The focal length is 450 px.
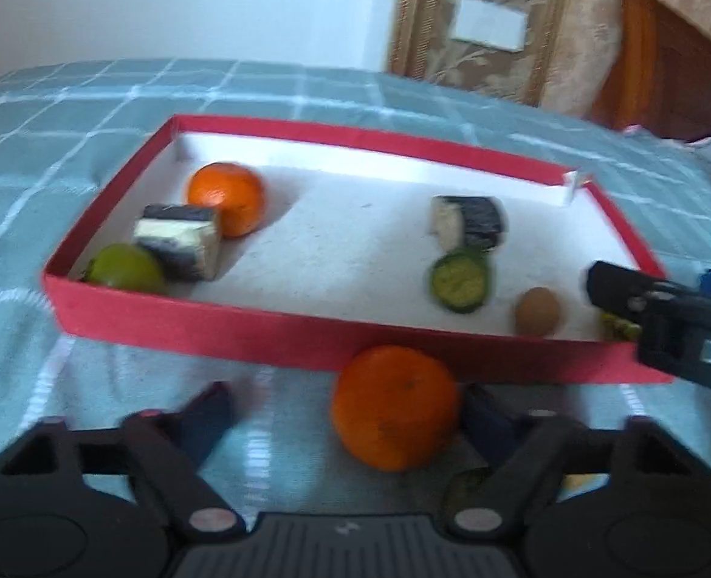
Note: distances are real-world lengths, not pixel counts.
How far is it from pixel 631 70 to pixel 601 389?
106.1cm

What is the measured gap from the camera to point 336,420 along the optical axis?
0.476 feet

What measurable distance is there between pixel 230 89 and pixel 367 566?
0.489m

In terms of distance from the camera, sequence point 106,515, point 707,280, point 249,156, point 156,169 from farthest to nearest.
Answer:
point 249,156, point 156,169, point 707,280, point 106,515

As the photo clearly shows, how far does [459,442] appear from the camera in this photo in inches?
6.48

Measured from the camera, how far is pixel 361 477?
0.485 feet

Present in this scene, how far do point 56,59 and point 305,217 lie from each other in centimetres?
73.3

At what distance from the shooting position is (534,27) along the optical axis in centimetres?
80.1

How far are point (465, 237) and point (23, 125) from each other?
0.409 metres

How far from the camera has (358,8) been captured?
0.757 metres

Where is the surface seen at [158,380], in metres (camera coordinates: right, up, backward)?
(-0.077, -0.036, -0.163)

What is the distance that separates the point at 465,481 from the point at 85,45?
877 mm

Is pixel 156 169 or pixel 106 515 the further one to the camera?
pixel 156 169

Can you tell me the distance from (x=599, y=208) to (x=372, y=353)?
246mm

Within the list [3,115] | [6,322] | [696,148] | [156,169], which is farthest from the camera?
[696,148]

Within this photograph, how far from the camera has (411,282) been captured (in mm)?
234

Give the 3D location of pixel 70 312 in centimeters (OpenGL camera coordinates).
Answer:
(-11.5, -1.0, -15.7)

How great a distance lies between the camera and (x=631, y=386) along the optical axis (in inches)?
7.92

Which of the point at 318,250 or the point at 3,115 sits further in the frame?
the point at 3,115

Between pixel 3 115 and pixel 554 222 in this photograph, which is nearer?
pixel 554 222

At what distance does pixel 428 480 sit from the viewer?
0.151 meters

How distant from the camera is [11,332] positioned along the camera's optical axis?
16.2 cm

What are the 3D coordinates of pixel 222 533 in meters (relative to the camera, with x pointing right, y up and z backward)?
(-0.020, -0.037, -0.059)
